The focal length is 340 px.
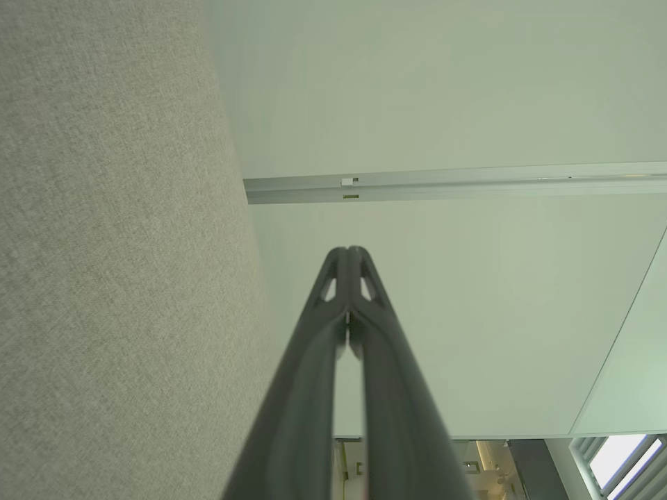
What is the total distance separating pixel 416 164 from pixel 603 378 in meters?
0.87

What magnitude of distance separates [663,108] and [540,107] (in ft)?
0.72

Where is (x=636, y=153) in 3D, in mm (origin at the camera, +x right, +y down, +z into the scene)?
(570, -181, 607)

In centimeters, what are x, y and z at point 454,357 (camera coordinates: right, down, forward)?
(33.8, 30.0, 94.7)

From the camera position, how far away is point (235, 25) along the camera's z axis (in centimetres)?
55.3

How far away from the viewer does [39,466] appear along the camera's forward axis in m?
0.14

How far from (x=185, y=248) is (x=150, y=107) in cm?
10.3

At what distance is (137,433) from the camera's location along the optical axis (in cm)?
20.2

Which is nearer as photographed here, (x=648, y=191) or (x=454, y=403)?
(x=648, y=191)

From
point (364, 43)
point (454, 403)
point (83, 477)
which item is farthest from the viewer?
point (454, 403)

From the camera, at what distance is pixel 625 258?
73.8 centimetres

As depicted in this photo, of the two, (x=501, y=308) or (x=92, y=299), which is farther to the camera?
(x=501, y=308)

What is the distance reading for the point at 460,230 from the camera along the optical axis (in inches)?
28.78

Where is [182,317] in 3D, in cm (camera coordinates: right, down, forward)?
(-11.3, 5.1, 25.6)

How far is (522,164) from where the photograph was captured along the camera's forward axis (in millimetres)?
633

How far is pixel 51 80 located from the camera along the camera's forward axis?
147mm

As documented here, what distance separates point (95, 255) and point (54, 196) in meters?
0.04

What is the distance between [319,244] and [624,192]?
62.7 cm

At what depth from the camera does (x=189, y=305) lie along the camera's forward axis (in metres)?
0.27

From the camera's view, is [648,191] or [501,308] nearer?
[648,191]

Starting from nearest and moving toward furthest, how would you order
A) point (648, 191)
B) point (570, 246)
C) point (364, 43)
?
1. point (364, 43)
2. point (648, 191)
3. point (570, 246)

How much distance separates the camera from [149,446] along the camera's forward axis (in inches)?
8.36

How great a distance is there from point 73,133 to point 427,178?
23.38 inches
